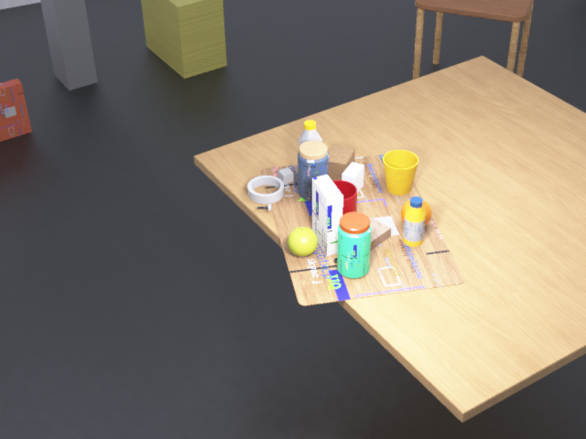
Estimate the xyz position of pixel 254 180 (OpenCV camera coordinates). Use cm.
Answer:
(-10.1, -10.1, 245.7)

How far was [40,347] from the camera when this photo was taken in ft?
9.426

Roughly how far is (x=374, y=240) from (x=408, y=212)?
10.5 centimetres

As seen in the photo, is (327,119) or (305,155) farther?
(327,119)

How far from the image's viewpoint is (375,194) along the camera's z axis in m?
2.440

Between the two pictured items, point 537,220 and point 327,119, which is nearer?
point 537,220

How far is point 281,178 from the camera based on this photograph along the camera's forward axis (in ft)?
8.141

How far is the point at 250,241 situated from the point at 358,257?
1177mm

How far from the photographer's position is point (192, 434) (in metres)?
2.591

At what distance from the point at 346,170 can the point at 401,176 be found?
0.141m

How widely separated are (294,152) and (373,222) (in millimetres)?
414

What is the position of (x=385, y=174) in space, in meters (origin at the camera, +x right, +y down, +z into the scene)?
(0.238, -0.116, 2.416)

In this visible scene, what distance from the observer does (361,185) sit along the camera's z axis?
2.454 meters

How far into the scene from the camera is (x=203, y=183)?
3560mm

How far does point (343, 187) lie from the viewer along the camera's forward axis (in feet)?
7.740

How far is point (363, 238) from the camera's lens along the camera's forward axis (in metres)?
2.104

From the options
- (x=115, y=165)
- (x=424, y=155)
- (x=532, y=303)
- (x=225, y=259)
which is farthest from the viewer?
(x=115, y=165)
